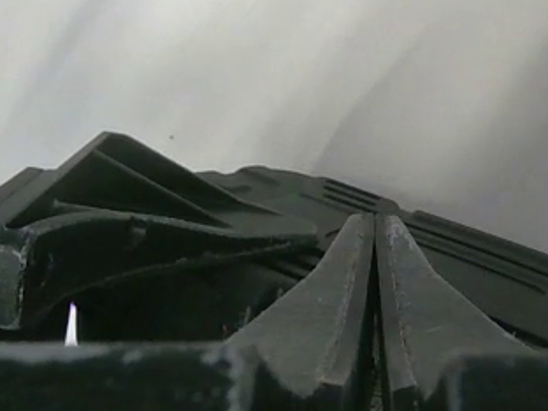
the point at (x=280, y=229) camera depth: 24 centimetres
camera depth of the point at (x=306, y=250): 24 centimetres
the point at (x=297, y=157) camera range: 39 centimetres
d(the point at (x=517, y=20), the point at (x=324, y=216)): 14 centimetres
lens-to-point at (x=515, y=239) distance: 31 centimetres
straight-line distance the point at (x=280, y=195) to the point at (x=297, y=157): 7 centimetres
lens-to-point at (x=324, y=216) distance: 30 centimetres
